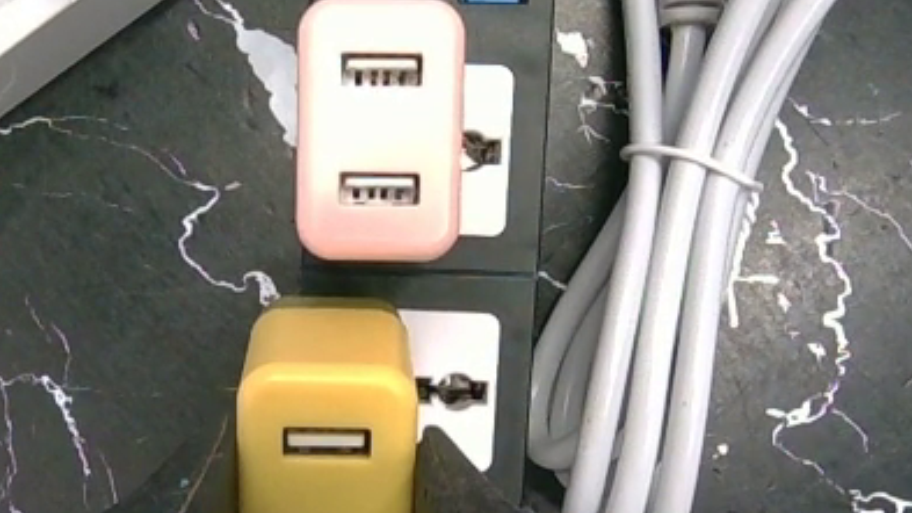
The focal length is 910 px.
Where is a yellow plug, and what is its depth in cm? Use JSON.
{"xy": [326, 400], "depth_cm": 12.5}
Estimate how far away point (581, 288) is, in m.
0.20
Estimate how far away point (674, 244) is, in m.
0.17
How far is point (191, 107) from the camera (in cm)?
21.4
